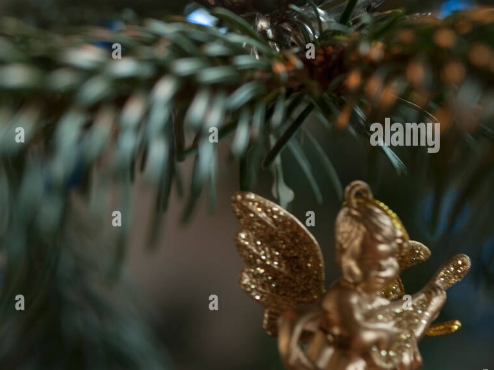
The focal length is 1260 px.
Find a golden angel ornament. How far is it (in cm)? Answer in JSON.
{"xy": [351, 301], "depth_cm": 21.0}
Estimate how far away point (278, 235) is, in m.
0.218
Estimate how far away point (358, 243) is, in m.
0.208
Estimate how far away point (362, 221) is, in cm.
20.8
